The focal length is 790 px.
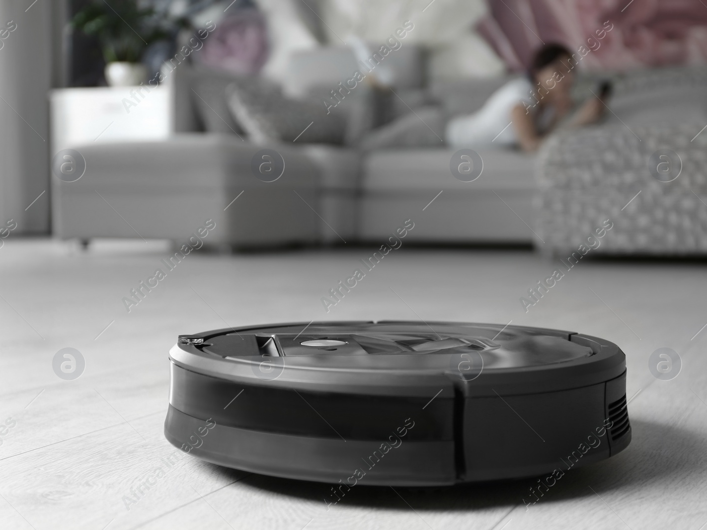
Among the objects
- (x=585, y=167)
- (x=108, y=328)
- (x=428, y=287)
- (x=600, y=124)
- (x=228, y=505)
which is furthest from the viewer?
(x=600, y=124)

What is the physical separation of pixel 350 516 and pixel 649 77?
402 cm

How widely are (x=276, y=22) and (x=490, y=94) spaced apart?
1.73 meters

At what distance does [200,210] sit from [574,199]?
144 cm

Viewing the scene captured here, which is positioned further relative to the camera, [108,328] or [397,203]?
[397,203]

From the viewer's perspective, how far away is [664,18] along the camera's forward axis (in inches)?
170

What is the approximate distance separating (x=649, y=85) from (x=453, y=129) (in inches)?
40.2

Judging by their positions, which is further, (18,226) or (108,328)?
(18,226)

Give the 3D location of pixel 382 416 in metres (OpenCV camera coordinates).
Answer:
(0.02, 0.09, 0.48)

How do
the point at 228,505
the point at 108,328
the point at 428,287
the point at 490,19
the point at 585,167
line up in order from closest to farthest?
the point at 228,505, the point at 108,328, the point at 428,287, the point at 585,167, the point at 490,19

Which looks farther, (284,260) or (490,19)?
(490,19)

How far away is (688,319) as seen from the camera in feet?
4.83

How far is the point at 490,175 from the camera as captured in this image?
360 cm

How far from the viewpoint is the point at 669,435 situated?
0.66 m

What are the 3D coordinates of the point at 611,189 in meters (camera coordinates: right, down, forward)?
(0.93, -0.27, 2.81)

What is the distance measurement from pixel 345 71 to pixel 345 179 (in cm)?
117

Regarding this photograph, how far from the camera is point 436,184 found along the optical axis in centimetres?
371

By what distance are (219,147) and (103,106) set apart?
2216 mm

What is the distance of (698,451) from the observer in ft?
2.00

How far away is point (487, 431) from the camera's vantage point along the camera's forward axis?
1.57 ft

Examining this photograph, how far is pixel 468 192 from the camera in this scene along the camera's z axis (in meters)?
3.65

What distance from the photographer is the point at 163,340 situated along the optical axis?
1.17 m

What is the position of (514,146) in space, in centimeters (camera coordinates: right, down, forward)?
(78, -57, 378)
